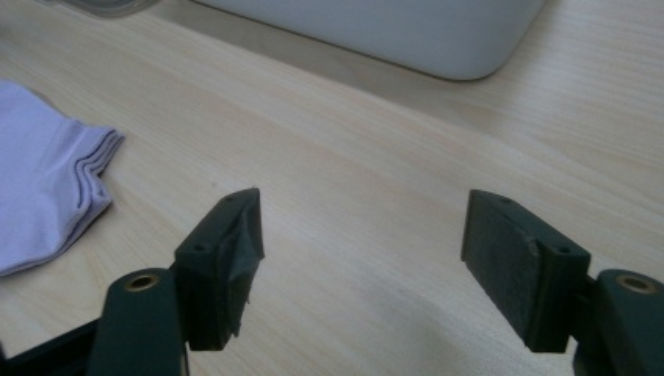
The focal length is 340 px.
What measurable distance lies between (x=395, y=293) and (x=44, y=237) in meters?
0.183

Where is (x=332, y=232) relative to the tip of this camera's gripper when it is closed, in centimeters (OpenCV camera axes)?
(-0.8, 1.5, 4.9)

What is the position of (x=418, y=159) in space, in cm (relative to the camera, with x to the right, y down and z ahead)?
(4.6, -1.5, 18.0)

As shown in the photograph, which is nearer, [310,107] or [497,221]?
[497,221]

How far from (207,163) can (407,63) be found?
134 millimetres

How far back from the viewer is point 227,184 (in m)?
0.185

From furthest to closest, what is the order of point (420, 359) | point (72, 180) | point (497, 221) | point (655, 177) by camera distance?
1. point (72, 180)
2. point (655, 177)
3. point (420, 359)
4. point (497, 221)

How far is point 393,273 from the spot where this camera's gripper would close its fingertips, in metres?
0.050

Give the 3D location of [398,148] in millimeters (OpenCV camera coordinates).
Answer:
(36, -22, 185)

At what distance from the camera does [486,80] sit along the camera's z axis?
0.206m

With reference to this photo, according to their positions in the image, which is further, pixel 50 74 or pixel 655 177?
pixel 50 74

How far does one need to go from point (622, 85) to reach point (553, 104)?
4.2 cm

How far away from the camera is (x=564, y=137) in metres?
0.176

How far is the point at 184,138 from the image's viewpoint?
0.685 ft

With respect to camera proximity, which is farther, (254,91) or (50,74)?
(50,74)

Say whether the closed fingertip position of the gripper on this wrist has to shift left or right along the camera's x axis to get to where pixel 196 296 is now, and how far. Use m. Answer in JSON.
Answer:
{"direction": "left", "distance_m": 0.035}

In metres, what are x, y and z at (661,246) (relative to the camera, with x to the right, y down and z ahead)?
(0.137, 0.025, 0.141)

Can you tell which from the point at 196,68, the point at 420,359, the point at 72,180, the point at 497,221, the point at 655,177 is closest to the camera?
the point at 497,221

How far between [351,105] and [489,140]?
8.0 centimetres

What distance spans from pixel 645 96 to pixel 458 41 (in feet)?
0.359

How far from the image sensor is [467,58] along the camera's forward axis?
18.6 cm

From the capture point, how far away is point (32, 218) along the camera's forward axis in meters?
0.186

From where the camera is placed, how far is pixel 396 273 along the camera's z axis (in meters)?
0.147

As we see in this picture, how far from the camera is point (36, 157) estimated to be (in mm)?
214

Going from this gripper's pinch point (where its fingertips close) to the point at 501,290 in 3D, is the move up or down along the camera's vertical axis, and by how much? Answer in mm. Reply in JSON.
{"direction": "down", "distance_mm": 18}

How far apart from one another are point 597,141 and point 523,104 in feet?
0.134

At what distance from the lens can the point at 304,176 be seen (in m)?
0.182
